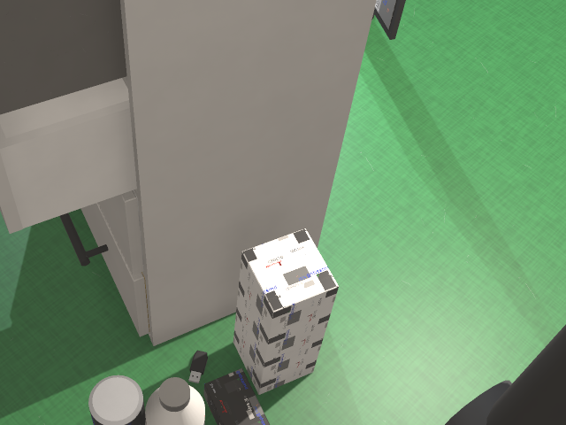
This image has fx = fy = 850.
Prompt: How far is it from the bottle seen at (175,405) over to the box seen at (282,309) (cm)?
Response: ~13.6 cm

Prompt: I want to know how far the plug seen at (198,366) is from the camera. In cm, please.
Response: ~99.0 cm

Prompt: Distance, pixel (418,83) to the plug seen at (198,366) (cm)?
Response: ~56.7 cm

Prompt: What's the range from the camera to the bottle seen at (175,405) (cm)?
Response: ~80.3 cm

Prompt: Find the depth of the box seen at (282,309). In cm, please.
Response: ~81.6 cm

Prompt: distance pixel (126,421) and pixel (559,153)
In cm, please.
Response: ~75.0 cm

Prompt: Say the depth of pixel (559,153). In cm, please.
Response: ~123.4 cm

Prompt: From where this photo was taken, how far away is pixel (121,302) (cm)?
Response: ~103.7 cm

